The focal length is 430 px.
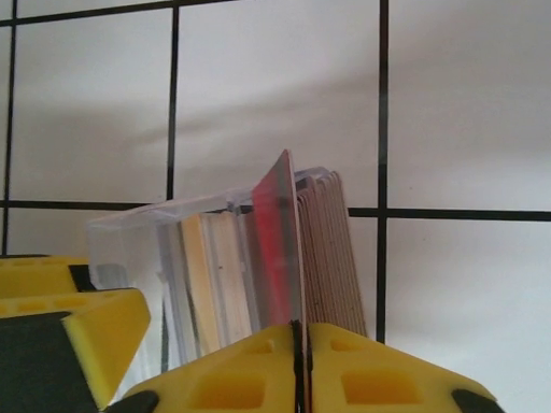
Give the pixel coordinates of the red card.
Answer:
(276, 240)

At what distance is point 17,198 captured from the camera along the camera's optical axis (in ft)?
0.765

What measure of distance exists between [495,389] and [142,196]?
176 mm

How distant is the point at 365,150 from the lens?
0.179 m

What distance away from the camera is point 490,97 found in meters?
0.164

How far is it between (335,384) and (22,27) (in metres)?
0.256

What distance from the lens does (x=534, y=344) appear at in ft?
0.526

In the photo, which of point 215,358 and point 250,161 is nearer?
point 215,358

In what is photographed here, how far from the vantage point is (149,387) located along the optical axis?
6.7 cm

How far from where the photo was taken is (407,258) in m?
0.174

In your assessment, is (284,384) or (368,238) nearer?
(284,384)

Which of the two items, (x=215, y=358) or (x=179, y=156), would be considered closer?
(x=215, y=358)

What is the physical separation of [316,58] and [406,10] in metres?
0.042

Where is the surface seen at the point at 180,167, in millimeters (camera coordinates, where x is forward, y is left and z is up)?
(204, 45, 19)

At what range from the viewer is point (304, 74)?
18.7 centimetres

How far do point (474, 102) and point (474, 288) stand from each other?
75 mm

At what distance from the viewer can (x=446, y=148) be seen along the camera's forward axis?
169 millimetres

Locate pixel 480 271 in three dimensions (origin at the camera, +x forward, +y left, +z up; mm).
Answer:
(166, -82, -26)

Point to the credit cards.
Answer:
(327, 240)
